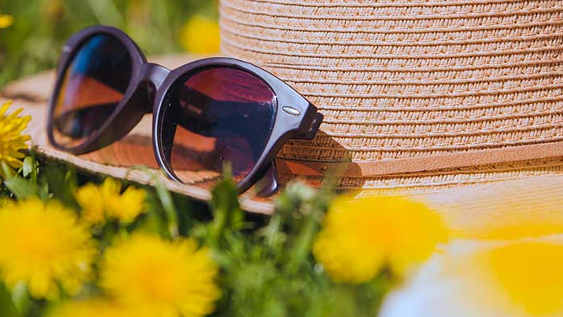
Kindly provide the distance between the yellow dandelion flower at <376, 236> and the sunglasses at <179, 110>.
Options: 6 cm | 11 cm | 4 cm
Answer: 11 cm
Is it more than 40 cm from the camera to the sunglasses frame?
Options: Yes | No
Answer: Yes
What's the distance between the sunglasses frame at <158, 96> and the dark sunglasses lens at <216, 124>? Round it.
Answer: 3 cm
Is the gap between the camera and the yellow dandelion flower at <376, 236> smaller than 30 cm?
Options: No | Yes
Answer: No
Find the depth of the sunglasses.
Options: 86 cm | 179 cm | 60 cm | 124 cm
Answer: 60 cm
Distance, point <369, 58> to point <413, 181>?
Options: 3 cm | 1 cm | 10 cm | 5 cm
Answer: 5 cm
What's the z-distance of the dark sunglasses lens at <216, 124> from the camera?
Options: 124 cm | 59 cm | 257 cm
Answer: 59 cm
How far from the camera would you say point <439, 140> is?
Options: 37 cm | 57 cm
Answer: 57 cm
